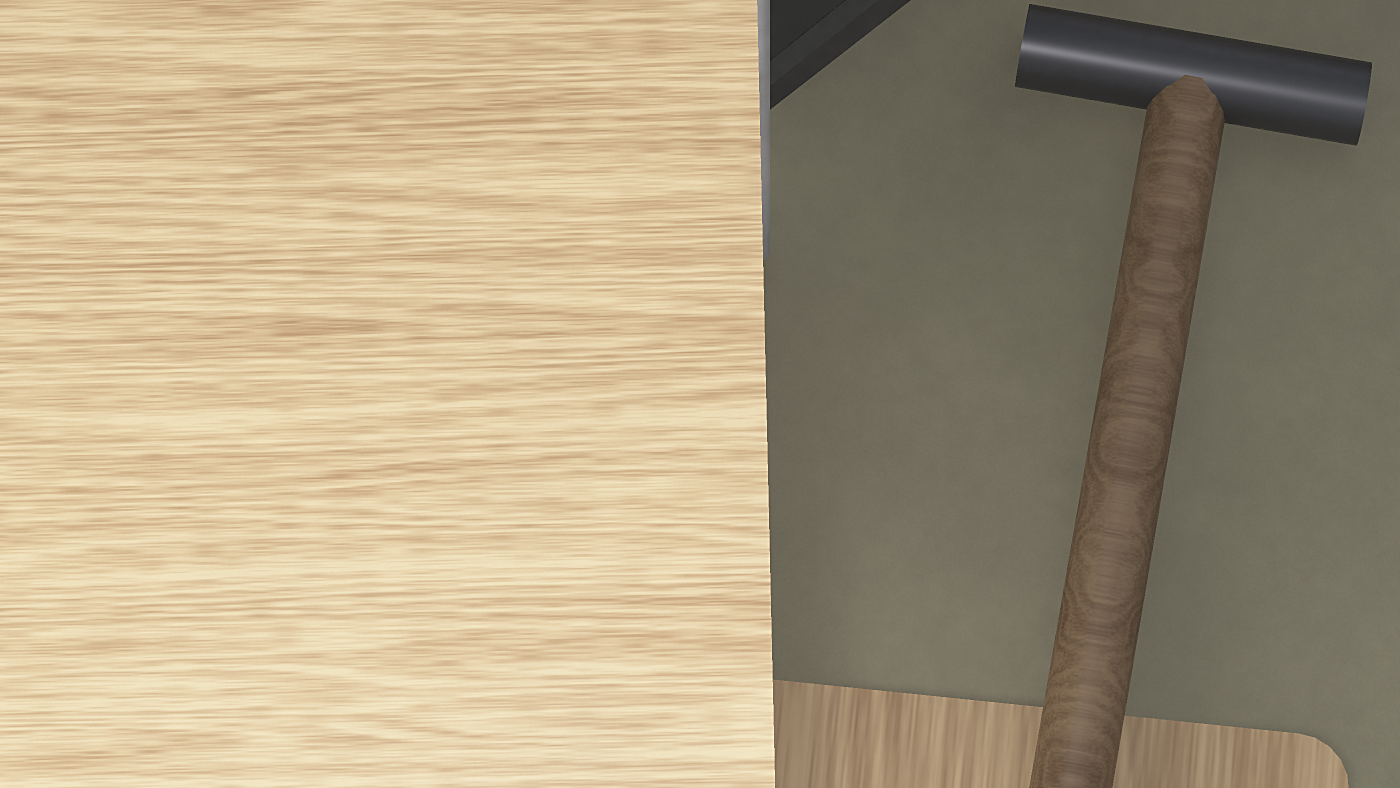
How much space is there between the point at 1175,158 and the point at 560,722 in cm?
43.5

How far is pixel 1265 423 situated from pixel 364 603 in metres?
0.444

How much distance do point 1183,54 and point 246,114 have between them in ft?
1.389

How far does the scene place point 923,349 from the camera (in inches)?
62.26

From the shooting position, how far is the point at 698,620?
1213 millimetres

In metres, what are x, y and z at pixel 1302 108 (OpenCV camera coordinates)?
(0.190, -0.090, 1.576)

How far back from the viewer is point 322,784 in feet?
3.946

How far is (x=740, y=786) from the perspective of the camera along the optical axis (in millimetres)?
1201

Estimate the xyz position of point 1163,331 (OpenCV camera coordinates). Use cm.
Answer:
(14.4, -1.9, 155.5)

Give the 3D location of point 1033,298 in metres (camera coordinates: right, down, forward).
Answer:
(0.106, -0.030, 1.586)

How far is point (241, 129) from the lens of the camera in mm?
1250

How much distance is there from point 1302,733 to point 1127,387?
12.0cm

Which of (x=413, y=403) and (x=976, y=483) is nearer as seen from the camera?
(x=413, y=403)

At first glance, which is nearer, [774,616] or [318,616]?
[318,616]

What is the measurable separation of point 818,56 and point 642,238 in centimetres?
29.6

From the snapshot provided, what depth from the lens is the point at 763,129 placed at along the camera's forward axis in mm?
1471

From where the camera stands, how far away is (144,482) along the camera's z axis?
48.22 inches

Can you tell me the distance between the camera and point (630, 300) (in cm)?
123.6

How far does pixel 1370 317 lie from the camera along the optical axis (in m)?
1.582

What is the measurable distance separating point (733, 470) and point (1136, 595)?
33.9 cm

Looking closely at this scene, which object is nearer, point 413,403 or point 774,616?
point 413,403
